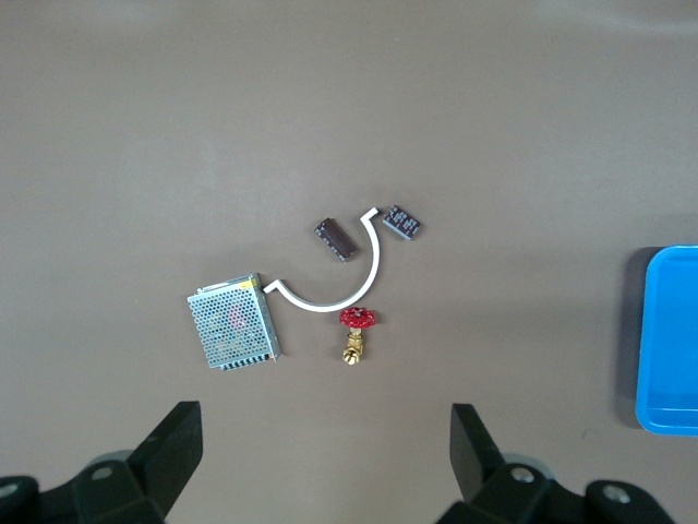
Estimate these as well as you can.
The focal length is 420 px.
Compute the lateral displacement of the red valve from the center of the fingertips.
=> 13 millimeters right
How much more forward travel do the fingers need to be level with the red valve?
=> ~424 millimeters
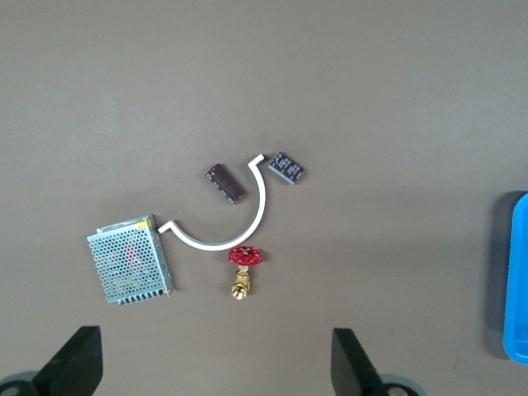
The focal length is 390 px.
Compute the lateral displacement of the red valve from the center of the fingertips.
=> 10 millimeters right
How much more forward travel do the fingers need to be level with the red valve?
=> ~421 millimeters
